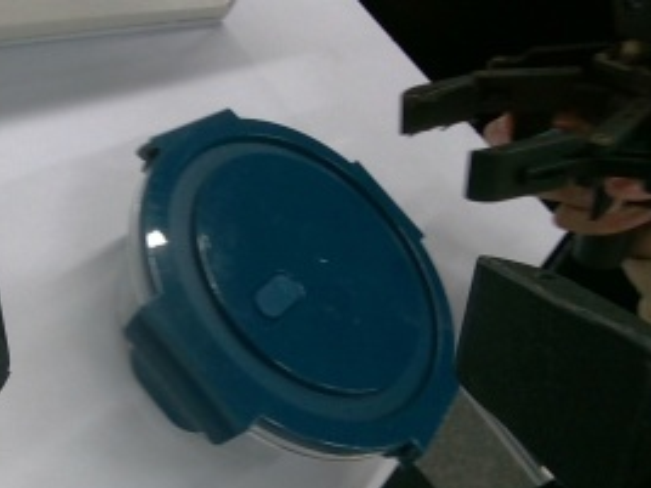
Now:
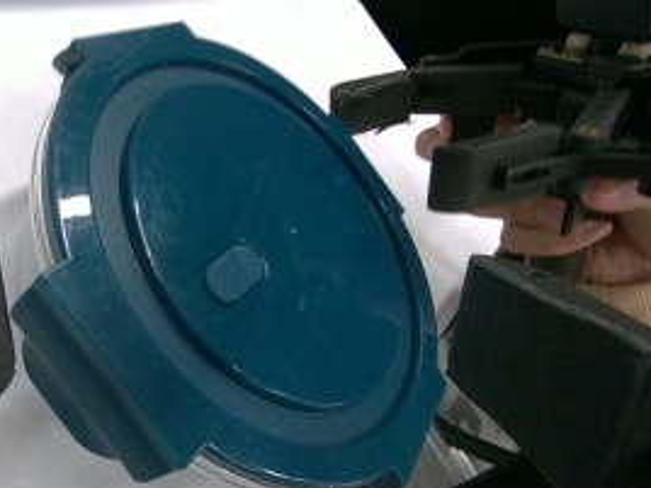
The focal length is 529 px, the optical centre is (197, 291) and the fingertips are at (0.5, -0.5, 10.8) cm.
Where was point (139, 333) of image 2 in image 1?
[210, 341]
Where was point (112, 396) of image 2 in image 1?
[195, 384]
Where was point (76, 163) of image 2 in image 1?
[158, 226]
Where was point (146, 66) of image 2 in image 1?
[204, 147]
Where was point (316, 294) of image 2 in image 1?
[344, 308]
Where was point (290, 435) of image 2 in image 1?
[326, 413]
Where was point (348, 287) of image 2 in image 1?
[372, 301]
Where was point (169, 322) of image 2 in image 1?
[231, 333]
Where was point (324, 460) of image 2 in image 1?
[356, 431]
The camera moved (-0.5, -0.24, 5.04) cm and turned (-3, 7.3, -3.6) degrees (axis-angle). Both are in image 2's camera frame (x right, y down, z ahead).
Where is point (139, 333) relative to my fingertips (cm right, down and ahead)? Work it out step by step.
In image 1: (210, 341)
Lens distortion: small
With the camera's turn undone = (210, 341) rotated by (3, -7.3, 3.6) degrees = (140, 312)
Disparity in y = 312 − 333 = -21 px
Pixels from centre = 312 − 291 = 21 px
Depth = (focal length × move down − pixels from centre × move ahead) ÷ disparity = (529 × (-0.24) − 21 × 5.04) ÷ (-21) = (-126.96 − 105.84) ÷ (-21) = -232.8 ÷ (-21) = 11.1 cm
Right of the camera = (x − centre x) × depth ÷ focal length = (139 − 197) × 11.1 ÷ 529 = -1.2 cm
Down from the camera = (y − centre y) × depth ÷ focal length = (333 − 291) × 11.1 ÷ 529 = 0.9 cm
From the fingertips = (right, down, depth) − fingertips = (-1.2, 0.9, 11.1) − (0.5, -0.5, 10.8) = (-1.7, 1.4, 0.3) cm
Between the fingers? maybe
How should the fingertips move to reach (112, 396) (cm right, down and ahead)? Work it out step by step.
In image 1: (195, 384)
Lens distortion: small
With the camera's turn undone = (195, 384) rotated by (3, -7.3, 3.6) degrees = (123, 354)
Disparity in y = 354 − 396 = -42 px
Pixels from centre = 354 − 291 = 63 px
Depth = (focal length × move down − pixels from centre × move ahead) ÷ disparity = (529 × (-0.24) − 63 × 5.04) ÷ (-42) = (-126.96 − 317.52) ÷ (-42) = -444.48 ÷ (-42) = 10.6 cm
Right of the camera = (x − centre x) × depth ÷ focal length = (112 − 197) × 10.6 ÷ 529 = -1.7 cm
Down from the camera = (y − centre y) × depth ÷ focal length = (396 − 291) × 10.6 ÷ 529 = 2.1 cm
From the fingertips = (right, down, depth) − fingertips = (-1.7, 2.1, 10.6) − (0.5, -0.5, 10.8) = (-2.2, 2.6, -0.2) cm
Between the fingers? no
